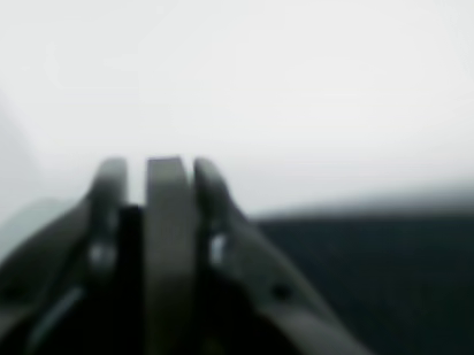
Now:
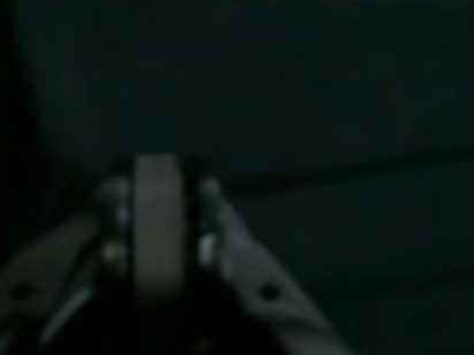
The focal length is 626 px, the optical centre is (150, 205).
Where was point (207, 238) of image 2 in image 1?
on the gripper
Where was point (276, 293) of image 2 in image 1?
on the gripper
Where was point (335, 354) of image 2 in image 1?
on the gripper
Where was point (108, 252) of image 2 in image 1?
on the gripper
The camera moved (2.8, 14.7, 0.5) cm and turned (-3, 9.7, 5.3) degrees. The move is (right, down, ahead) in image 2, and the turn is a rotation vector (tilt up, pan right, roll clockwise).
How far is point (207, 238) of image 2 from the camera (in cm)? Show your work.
Match in image 1: it moves with the camera, so can't triangulate
Depth ≈ 10.0 cm
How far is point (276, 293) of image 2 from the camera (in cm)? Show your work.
Match in image 1: it moves with the camera, so can't triangulate
Depth ≈ 8.8 cm
